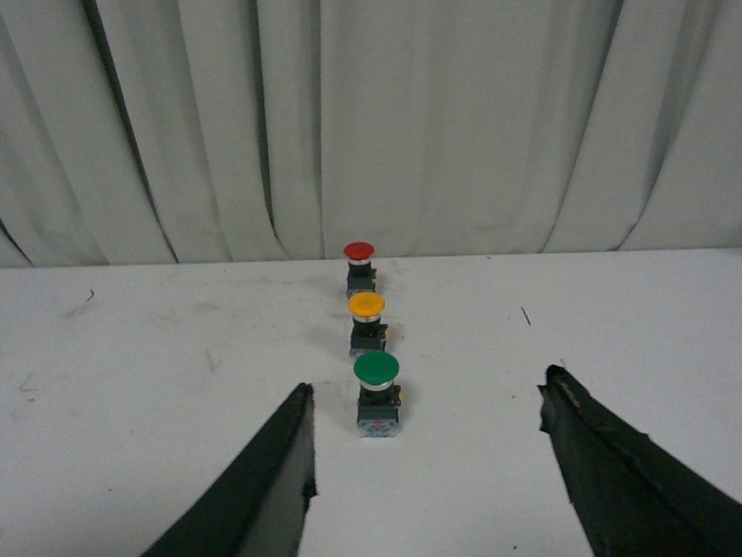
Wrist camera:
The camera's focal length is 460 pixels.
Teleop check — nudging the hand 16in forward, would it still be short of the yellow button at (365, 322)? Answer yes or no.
no

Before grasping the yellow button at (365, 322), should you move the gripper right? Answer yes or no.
no

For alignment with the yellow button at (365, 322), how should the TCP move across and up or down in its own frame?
0.6in left, 8.0in down

